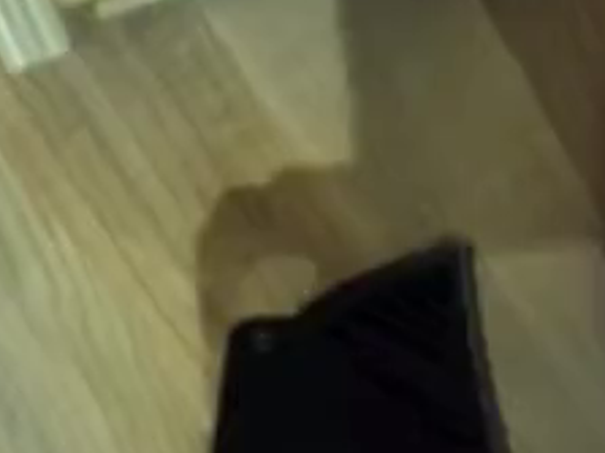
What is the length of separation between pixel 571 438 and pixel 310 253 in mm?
75

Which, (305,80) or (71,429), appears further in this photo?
(71,429)

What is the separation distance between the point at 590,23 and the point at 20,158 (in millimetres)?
112

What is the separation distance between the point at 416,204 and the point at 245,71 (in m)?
0.043

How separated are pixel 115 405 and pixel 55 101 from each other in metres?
0.065

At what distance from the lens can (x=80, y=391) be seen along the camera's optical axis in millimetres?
207

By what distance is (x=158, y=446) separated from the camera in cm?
21.2

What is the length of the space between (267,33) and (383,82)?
2.4 centimetres

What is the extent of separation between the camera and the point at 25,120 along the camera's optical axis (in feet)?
0.615

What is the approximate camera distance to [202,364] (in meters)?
0.207

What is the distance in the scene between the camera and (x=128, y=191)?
19.3cm

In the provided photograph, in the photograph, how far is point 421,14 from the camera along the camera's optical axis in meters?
0.187

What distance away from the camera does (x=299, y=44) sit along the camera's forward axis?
0.187m

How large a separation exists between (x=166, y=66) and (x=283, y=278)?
0.159 feet

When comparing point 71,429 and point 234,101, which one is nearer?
point 234,101

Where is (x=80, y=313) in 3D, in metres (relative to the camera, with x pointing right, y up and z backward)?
(-0.044, -0.017, -0.201)

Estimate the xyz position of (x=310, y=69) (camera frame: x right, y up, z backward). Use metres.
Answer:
(0.002, 0.030, -0.188)

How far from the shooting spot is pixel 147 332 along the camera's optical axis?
20.4cm

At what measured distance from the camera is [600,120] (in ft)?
0.644

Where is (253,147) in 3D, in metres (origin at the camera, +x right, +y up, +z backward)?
(-0.009, 0.015, -0.193)
